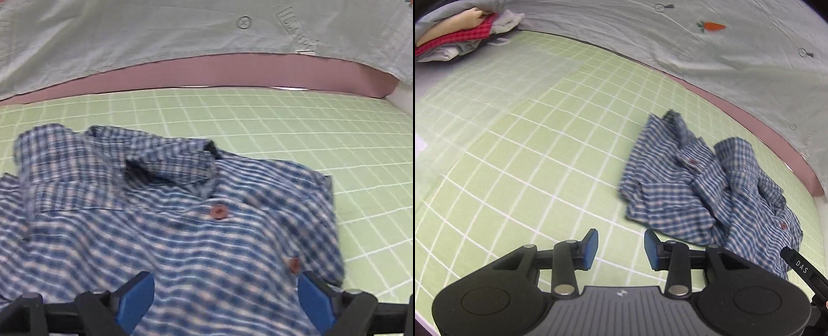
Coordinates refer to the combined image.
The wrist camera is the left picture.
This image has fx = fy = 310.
> The spot at <152, 168> and the mat near <411, 176>: how much farther off is the second one?
0.116m
> Any idea how far the spot at <410, 279> is from the mat near <411, 176>?
0.218m
> Can you tell if the spot at <180, 2> is more than 0.75m away from the camera? (yes/no)
no
